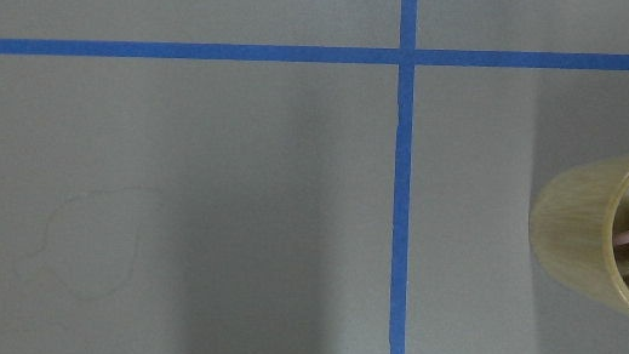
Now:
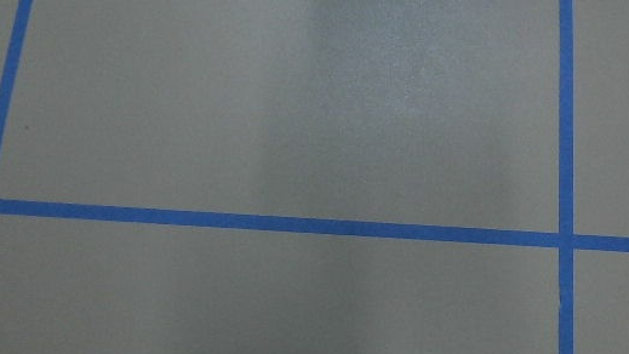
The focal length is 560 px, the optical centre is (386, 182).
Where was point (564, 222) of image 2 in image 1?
[405, 38]
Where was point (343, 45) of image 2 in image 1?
out of view
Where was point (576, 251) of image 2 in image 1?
[417, 67]
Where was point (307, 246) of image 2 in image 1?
[133, 71]
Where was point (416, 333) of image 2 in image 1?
[248, 156]
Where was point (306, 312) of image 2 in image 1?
[135, 138]
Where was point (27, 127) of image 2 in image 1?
out of view
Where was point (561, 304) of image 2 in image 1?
[400, 123]
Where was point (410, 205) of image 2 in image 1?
[241, 24]
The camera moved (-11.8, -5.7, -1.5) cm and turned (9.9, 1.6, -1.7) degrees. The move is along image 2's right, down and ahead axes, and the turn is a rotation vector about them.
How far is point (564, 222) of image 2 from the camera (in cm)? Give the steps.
Same point in image 1: (405, 38)
Lens distortion: small
Without the rotation = (405, 38) rotated by (-9.9, -1.6, 1.7) degrees = (392, 138)
Shift in x = 392 - 564 = -172 px
Pixels from centre = 392 - 386 = 6 px
Depth = (focal length * move right - pixels from centre * move ahead) / shift = (560 * (-11.8) - 6 * (-1.5)) / (-172) = (-6608 - (-9)) / (-172) = -6599 / (-172) = 38.4 cm
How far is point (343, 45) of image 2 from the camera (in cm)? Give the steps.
Same point in image 1: out of view, so can't triangulate
Depth by eye ~ 40.9 cm
